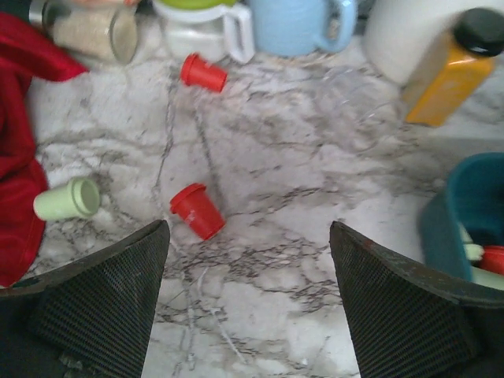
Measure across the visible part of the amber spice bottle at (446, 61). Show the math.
Real size ≈ 5.6 cm
Endpoints: (430, 46), (476, 88)
Apparent size = √((476 - 430)² + (88 - 46)²) = 62 px
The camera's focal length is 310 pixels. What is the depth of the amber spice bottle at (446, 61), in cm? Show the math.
Depth = focal length · real size / apparent size = 310 · 5.6 / 62 = 28.0 cm
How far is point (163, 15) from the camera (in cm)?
30.0
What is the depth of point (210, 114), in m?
0.326
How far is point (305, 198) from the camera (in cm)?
28.9
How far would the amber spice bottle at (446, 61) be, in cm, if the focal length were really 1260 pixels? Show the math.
Depth = focal length · real size / apparent size = 1260 · 5.6 / 62 = 113.8 cm
